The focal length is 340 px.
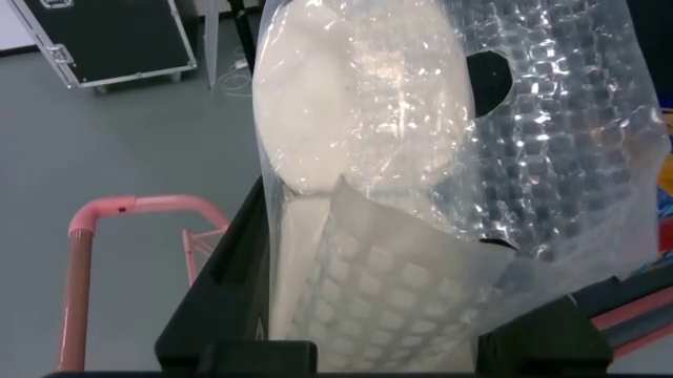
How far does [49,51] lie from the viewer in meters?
1.594

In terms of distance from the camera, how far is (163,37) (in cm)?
170.5

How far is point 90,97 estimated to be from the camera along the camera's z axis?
1.805 metres

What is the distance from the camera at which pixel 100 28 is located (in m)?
1.599

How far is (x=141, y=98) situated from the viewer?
179.3 cm

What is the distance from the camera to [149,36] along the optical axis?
168.3 centimetres

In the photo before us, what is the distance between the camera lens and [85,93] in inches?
71.65

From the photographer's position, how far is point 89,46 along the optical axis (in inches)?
64.51

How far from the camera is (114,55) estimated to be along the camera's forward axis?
66.81 inches
